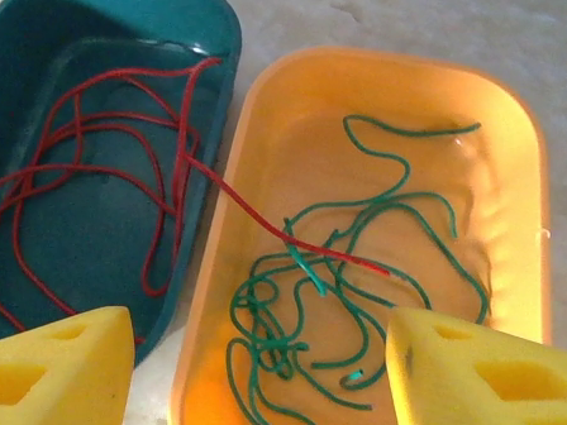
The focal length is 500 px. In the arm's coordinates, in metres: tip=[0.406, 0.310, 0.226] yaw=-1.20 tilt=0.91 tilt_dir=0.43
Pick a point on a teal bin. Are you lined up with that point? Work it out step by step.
Teal bin: pixel (75, 24)
Spot straight below the gripper: (285, 370)
Offset right in the image ≈ -0.146 m
Offset up in the image ≈ 0.229 m
Image right, in the arm's axes = (cos(yaw), sin(yaw)) = (cos(-1.20), sin(-1.20)) = (0.362, -0.932)
Image up, in the arm's axes = (-sin(yaw), cos(yaw)) = (0.932, 0.362)
Move = offset right × image right + offset up × image up = -0.146 × (0.362, -0.932) + 0.229 × (0.932, 0.362) = (0.161, 0.219) m
Target = tip + move = (0.406, 0.310) + (0.161, 0.219) = (0.567, 0.529) m
Distance to move = √(0.161² + 0.219²) = 0.272 m
Lined up (within 0.02 m)? 0.272 ≥ 0.02, so no
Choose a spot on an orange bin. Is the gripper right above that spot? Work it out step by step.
Orange bin: pixel (295, 158)
Spot straight below the gripper: (285, 370)
Offset right in the image ≈ 0.010 m
Offset up in the image ≈ 0.129 m
Image right, in the arm's axes = (cos(yaw), sin(yaw)) = (cos(-1.20), sin(-1.20)) = (0.362, -0.932)
Image up, in the arm's axes = (-sin(yaw), cos(yaw)) = (0.932, 0.362)
Move = offset right × image right + offset up × image up = 0.010 × (0.362, -0.932) + 0.129 × (0.932, 0.362) = (0.124, 0.037) m
Target = tip + move = (0.406, 0.310) + (0.124, 0.037) = (0.530, 0.347) m
Distance to move = √(0.124² + 0.037²) = 0.129 m
Lined up (within 0.02 m)? 0.129 ≥ 0.02, so no
